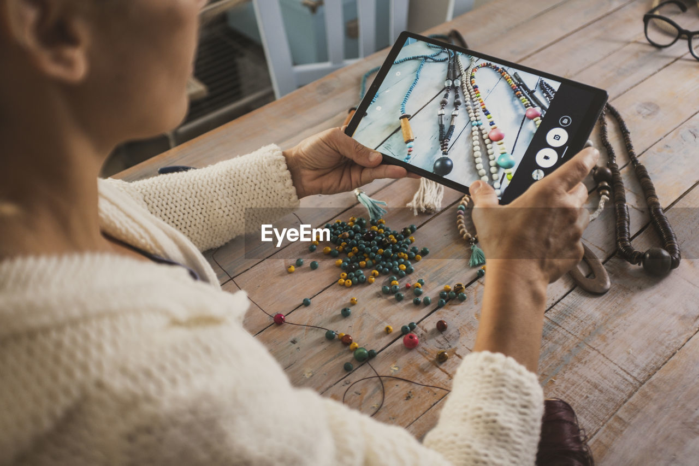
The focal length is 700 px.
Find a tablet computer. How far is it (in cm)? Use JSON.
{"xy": [473, 115], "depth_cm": 73.7}
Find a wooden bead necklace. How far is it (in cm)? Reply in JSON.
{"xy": [621, 209], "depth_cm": 76.2}
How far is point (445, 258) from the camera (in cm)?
74.6
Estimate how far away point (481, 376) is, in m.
0.561
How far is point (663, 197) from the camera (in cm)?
78.8
